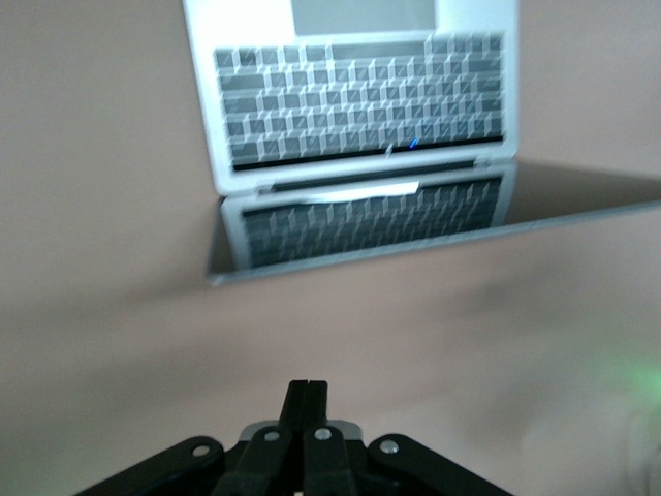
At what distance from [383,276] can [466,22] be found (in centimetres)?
25.4

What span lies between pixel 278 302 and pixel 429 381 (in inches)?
7.89

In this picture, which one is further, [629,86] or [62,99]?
[629,86]

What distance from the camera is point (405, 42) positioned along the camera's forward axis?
1.185ft

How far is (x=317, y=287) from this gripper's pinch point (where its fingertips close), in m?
0.236

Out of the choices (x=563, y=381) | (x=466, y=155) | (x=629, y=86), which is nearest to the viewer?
(x=466, y=155)

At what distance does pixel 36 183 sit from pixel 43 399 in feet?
0.638

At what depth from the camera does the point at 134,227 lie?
347 mm

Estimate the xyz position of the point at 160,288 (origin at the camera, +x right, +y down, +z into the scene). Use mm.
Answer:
(-158, 33, 363)

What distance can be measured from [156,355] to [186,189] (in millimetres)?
159

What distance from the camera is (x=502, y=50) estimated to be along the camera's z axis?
0.385m

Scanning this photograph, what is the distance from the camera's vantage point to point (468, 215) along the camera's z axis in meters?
0.226

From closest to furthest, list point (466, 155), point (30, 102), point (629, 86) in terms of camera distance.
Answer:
1. point (30, 102)
2. point (466, 155)
3. point (629, 86)

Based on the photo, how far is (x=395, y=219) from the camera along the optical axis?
238 mm

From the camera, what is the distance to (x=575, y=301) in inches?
18.87

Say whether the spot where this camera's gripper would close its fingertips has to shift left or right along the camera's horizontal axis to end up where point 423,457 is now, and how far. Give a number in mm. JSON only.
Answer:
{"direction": "right", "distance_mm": 34}

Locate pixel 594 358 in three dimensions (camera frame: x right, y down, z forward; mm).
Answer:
(333, 135, 507)

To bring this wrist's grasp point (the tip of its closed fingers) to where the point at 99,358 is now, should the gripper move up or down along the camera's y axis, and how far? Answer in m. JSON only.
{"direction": "down", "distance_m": 0.035}

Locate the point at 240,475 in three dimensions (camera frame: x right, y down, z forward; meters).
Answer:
(-0.022, 0.052, 0.093)

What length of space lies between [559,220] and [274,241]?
14.5 centimetres

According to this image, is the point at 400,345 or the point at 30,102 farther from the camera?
the point at 400,345

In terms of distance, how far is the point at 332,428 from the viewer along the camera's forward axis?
0.394ft

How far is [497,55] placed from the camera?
0.384 metres

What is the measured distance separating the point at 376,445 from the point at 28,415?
0.393 m

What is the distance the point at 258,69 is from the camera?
33.8 centimetres

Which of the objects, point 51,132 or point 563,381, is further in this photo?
point 563,381

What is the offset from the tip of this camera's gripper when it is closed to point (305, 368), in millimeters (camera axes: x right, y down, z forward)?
(-19, 58, 250)
